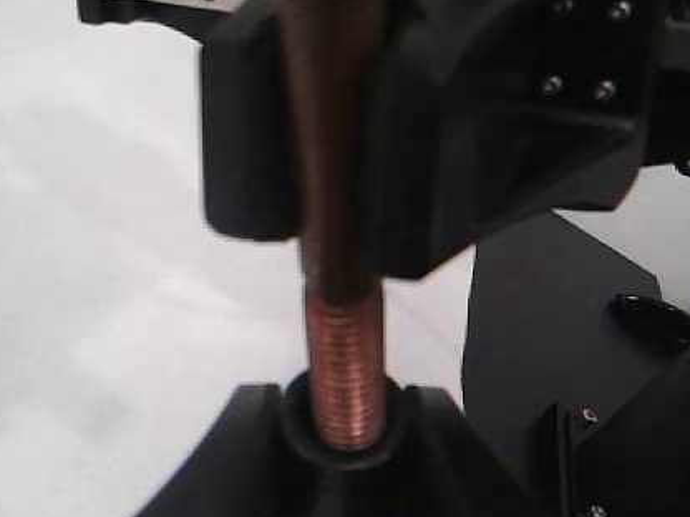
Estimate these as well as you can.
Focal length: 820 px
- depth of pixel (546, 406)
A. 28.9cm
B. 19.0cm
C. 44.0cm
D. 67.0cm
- C
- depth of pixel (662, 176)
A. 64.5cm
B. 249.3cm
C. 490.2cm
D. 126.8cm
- A
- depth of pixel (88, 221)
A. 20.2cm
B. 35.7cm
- B
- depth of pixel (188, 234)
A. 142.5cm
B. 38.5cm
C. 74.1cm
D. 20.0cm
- B
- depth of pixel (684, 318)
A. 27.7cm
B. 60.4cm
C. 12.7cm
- B
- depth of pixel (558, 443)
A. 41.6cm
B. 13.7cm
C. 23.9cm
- A
